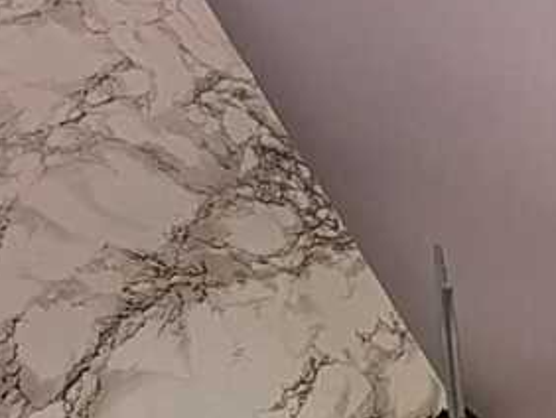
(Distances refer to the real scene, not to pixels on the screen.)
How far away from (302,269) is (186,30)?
27.2 cm

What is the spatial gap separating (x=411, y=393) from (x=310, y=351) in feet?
0.485

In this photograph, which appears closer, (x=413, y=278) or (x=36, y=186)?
(x=36, y=186)

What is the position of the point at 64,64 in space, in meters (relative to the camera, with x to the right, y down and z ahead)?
(-0.173, -0.118, 0.513)

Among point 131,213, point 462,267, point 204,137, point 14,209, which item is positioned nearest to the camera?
point 14,209

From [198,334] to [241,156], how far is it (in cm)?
21.0

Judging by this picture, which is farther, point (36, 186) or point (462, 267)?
point (462, 267)

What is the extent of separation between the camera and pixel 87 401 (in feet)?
1.240

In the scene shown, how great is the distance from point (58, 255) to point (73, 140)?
99mm

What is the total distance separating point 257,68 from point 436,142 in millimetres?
231

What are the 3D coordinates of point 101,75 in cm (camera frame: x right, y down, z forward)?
(-14.8, -11.1, 53.8)

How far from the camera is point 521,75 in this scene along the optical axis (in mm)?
631

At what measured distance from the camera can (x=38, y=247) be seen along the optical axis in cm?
41.0

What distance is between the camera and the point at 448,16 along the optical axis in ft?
2.151

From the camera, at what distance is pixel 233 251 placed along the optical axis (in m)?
0.553

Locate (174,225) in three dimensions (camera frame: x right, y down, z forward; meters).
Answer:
(-0.080, 0.012, 0.516)

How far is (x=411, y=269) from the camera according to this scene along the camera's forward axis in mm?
730

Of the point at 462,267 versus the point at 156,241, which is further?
the point at 462,267

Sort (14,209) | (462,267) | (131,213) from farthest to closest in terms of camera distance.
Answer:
(462,267) > (131,213) > (14,209)

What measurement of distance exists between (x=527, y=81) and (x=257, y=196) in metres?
0.290

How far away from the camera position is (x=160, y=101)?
22.84 inches

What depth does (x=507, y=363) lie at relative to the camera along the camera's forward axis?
697 millimetres

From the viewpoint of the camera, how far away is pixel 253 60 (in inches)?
30.52
